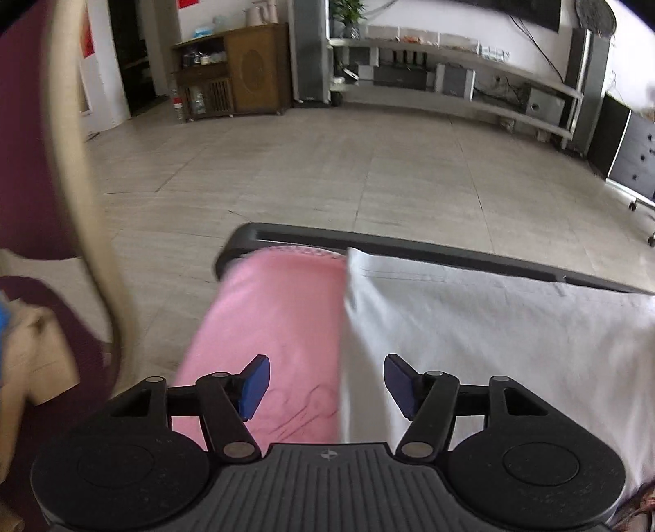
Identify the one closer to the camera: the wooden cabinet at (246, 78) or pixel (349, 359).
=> pixel (349, 359)
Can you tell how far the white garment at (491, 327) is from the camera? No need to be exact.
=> 213 mm
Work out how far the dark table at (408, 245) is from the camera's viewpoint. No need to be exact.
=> 278 mm
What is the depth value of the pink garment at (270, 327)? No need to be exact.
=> 220 mm
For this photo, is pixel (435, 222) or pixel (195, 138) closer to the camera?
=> pixel (435, 222)
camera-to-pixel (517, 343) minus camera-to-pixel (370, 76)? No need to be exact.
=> -1339 mm
